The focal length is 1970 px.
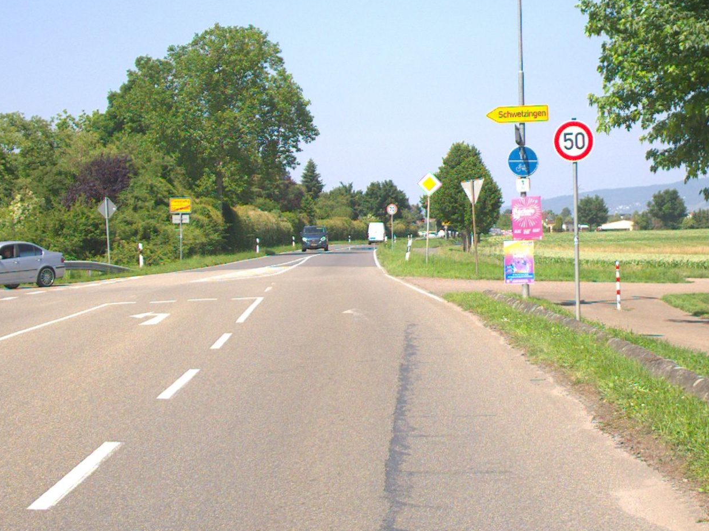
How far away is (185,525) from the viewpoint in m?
9.60

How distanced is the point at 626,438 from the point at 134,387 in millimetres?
5258

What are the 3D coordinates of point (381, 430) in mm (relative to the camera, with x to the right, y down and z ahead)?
(185, 1132, 13585)

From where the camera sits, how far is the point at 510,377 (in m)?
18.0

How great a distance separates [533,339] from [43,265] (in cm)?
3744

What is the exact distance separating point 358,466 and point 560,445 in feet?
5.50

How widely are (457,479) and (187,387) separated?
5994 millimetres

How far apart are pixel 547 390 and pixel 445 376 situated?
1524 mm

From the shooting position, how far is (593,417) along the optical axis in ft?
48.2

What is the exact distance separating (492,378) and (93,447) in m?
5.97

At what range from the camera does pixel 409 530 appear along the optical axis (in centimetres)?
944

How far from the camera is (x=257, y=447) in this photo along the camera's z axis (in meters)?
12.5

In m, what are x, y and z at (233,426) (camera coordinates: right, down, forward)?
(-0.85, 1.12, 13.87)

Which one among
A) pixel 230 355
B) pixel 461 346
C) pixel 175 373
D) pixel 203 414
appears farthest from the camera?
pixel 461 346

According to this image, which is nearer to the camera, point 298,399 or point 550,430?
point 550,430

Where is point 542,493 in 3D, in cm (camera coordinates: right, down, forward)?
(102, 123, 1070)

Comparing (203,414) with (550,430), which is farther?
(203,414)

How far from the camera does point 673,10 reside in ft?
103

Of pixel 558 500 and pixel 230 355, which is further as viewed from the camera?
pixel 230 355

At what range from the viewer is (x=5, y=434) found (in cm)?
1345

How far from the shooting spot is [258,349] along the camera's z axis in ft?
70.1

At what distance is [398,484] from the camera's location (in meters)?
11.1

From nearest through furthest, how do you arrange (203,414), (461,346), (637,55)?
1. (203,414)
2. (461,346)
3. (637,55)
